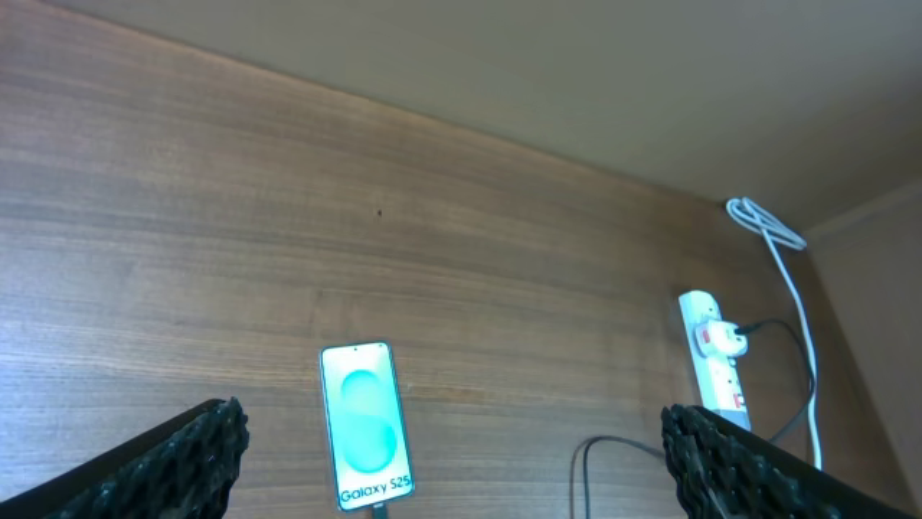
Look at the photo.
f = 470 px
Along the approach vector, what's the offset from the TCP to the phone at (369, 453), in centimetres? 23.4cm forward.
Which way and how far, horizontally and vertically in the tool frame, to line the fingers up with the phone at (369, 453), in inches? Move the gripper 3.3in to the left and 10.8in down.
